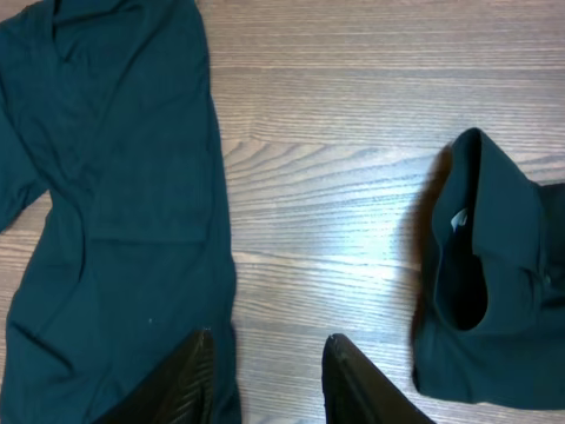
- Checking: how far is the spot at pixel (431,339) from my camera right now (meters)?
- approximately 0.346 m
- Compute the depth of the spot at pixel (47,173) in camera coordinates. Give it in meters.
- approximately 0.428 m
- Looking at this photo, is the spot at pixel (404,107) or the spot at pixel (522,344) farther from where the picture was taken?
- the spot at pixel (404,107)
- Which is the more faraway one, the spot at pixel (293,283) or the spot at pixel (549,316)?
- the spot at pixel (293,283)
